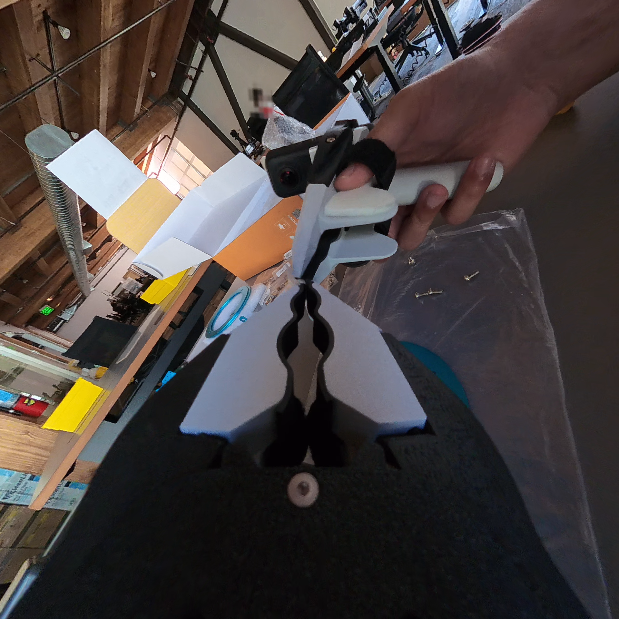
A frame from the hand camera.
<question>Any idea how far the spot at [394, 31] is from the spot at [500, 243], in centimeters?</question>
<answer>431.2 centimeters</answer>
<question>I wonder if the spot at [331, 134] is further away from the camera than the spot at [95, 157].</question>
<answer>nope</answer>
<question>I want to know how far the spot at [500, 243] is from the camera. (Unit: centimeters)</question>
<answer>19.0 centimeters</answer>
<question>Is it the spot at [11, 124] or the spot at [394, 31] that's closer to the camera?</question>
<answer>the spot at [394, 31]</answer>
